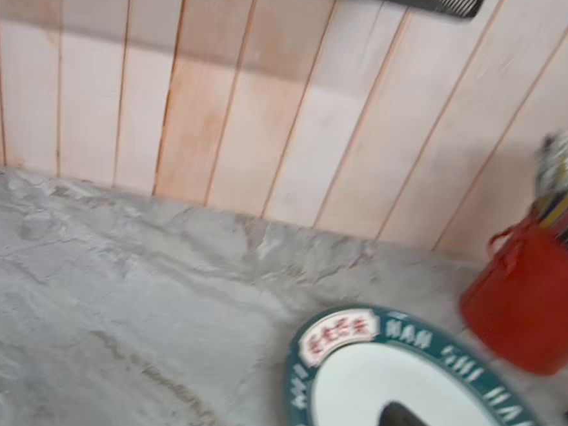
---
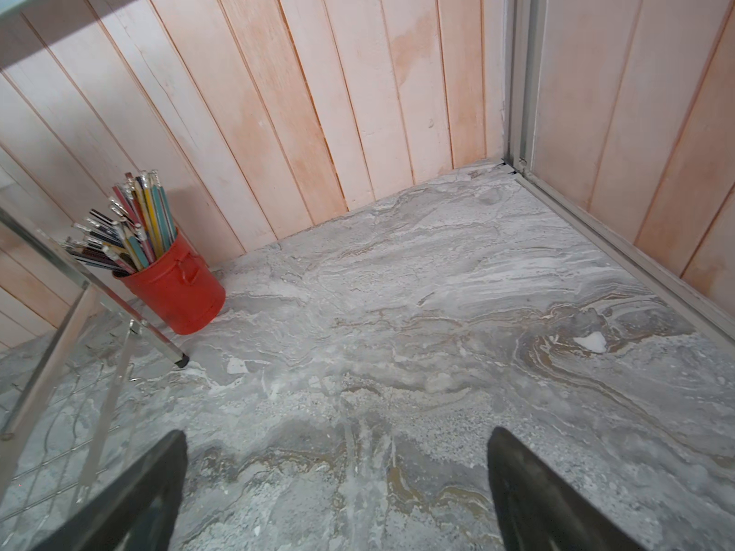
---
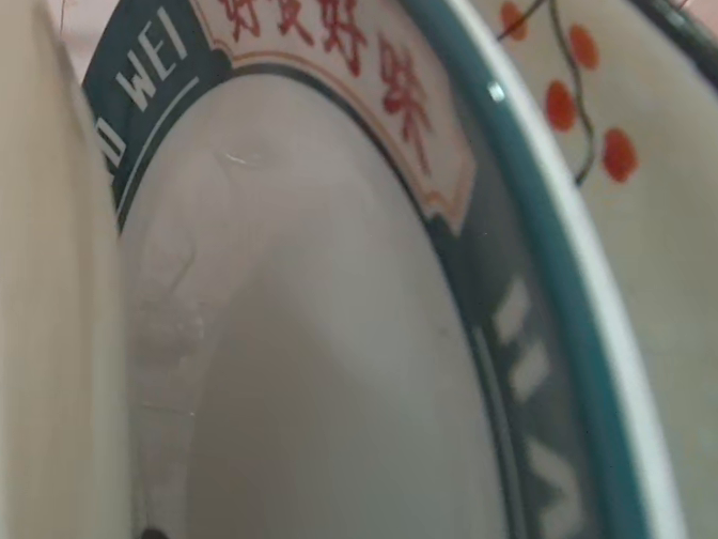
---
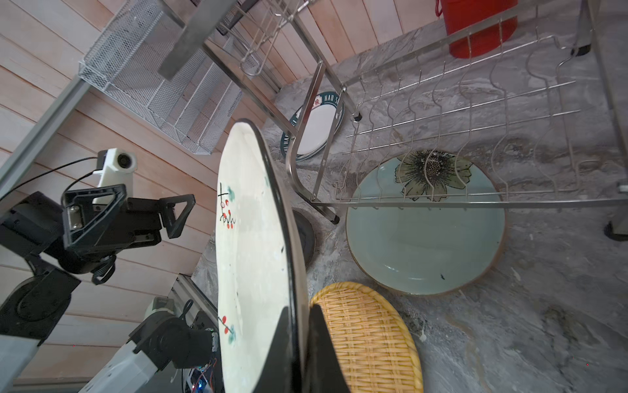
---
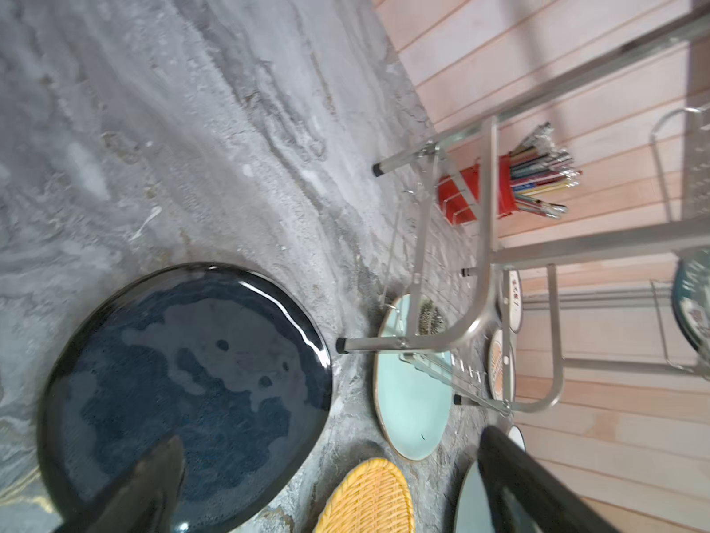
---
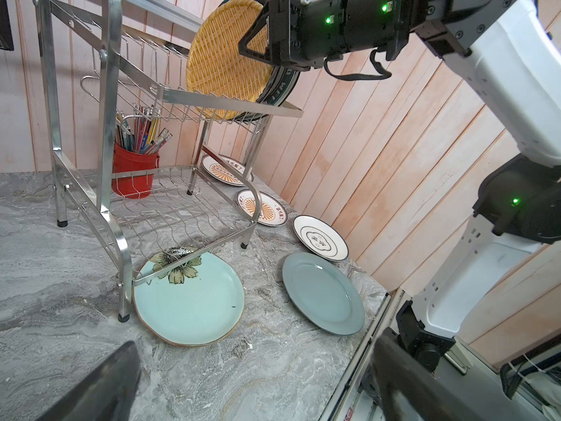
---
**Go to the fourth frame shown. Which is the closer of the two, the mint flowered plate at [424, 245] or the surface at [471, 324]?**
Closer: the surface at [471, 324]

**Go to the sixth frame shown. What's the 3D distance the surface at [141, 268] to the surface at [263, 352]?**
approx 0.267 meters

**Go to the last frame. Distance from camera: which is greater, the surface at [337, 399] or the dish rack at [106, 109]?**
The surface at [337, 399] is more distant.

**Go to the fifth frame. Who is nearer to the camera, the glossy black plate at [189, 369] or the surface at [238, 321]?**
Pretty sure it's the glossy black plate at [189, 369].

